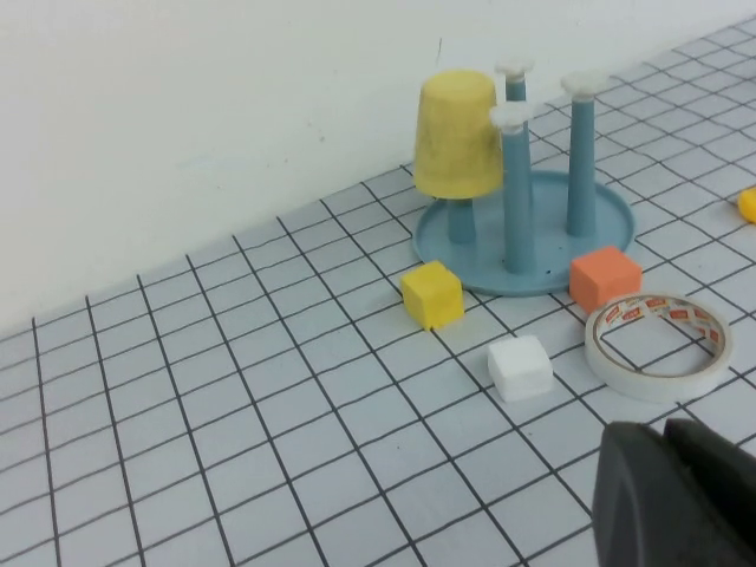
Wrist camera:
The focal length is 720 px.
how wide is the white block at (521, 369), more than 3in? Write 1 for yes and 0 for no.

0

